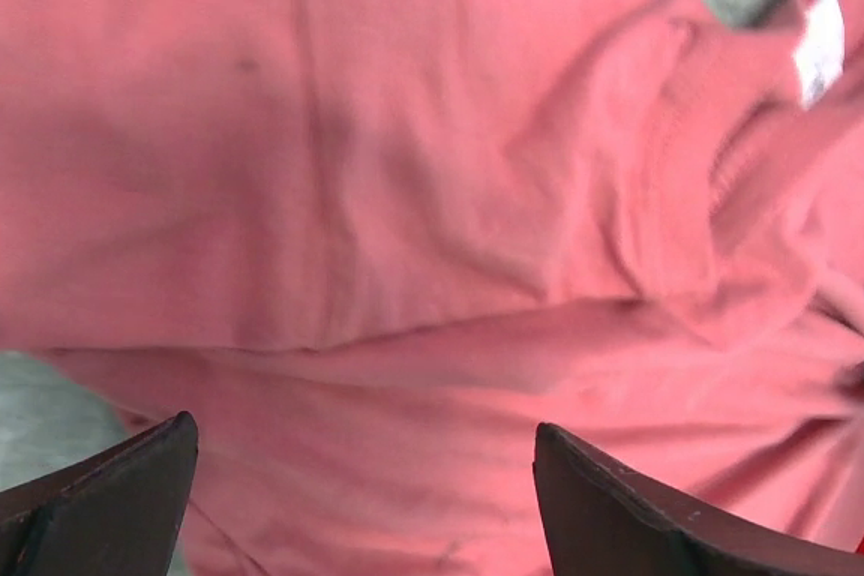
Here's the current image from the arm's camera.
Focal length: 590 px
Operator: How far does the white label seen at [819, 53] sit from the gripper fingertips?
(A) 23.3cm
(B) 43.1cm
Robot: A
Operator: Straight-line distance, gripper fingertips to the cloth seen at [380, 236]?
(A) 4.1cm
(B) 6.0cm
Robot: B
